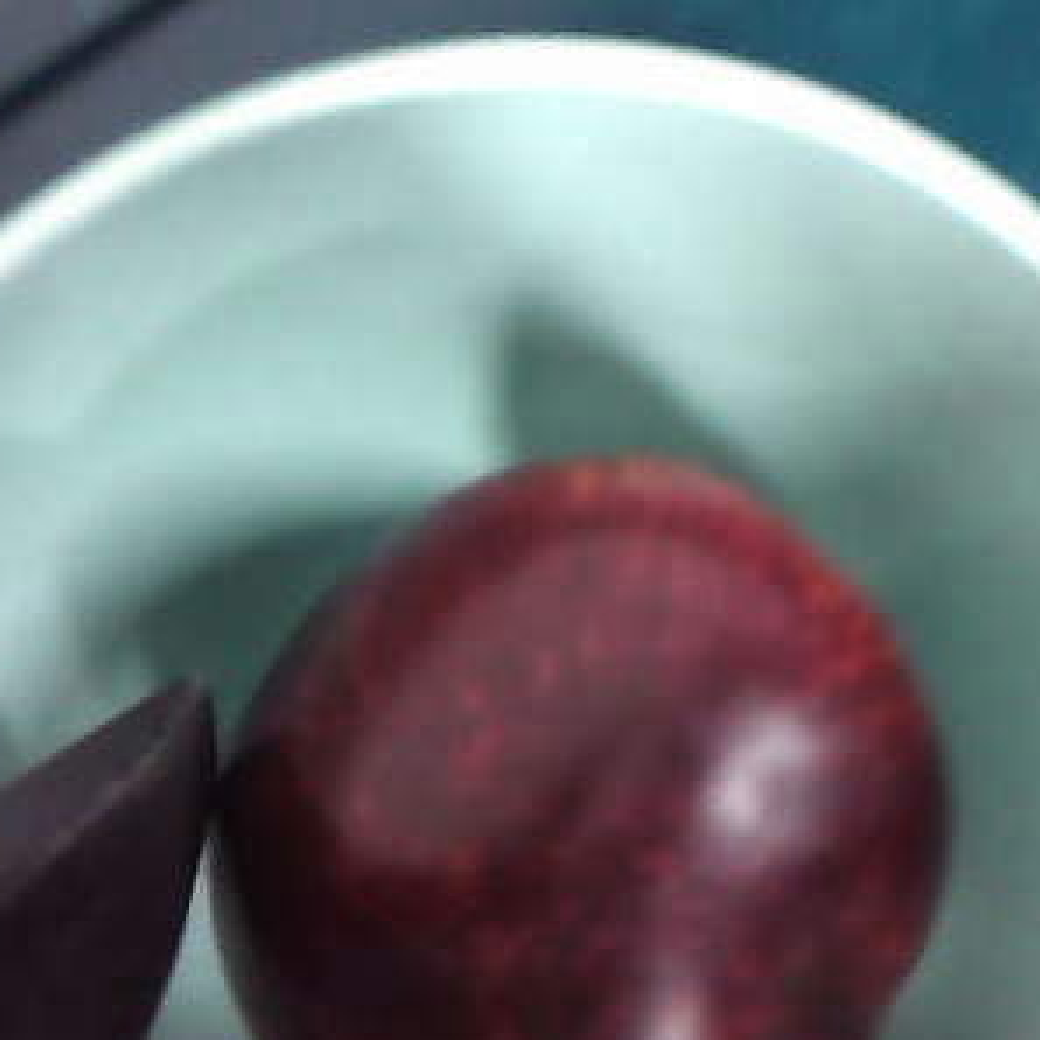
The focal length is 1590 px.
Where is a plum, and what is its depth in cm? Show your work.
Pixel: (579, 810)
Opposite edges: (222, 815), (947, 815)
Span in the image = 947 - 222 = 725 px
True span ~ 5.4 cm
Distance = focal length * true span / span in the image = 1590 * 5.4 / 725 = 11.8 cm
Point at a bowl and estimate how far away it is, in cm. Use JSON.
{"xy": [1024, 404], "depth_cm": 13.9}
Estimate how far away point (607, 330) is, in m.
0.166
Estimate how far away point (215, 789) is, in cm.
12.3
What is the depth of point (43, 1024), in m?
0.097
